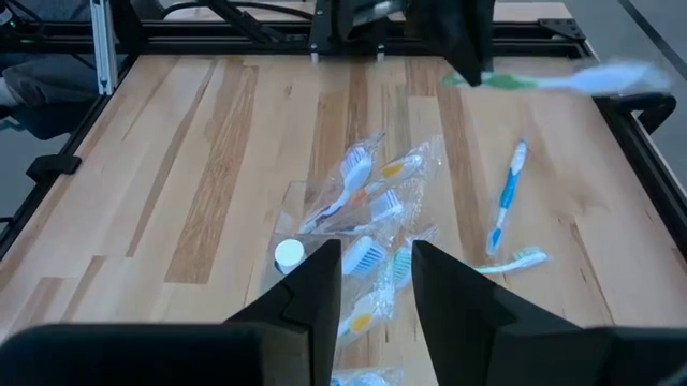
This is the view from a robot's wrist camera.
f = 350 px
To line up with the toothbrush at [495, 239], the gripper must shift right.
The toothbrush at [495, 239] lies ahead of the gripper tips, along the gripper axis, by 235 mm.
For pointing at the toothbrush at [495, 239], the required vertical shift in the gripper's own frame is down.
